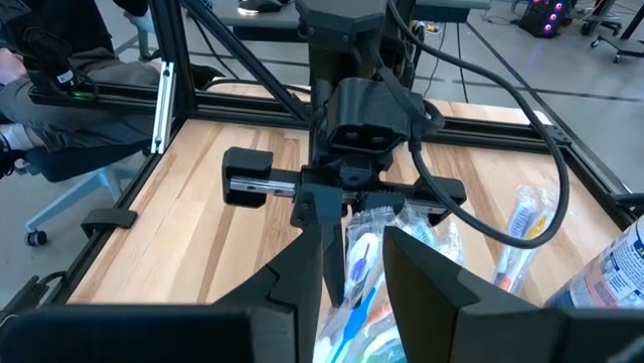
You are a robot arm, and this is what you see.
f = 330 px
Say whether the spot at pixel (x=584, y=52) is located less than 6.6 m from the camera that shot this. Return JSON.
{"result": true}
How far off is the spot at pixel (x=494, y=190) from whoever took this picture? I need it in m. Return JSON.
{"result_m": 0.541}
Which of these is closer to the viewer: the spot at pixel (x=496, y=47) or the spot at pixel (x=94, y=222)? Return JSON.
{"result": "spot at pixel (x=94, y=222)"}
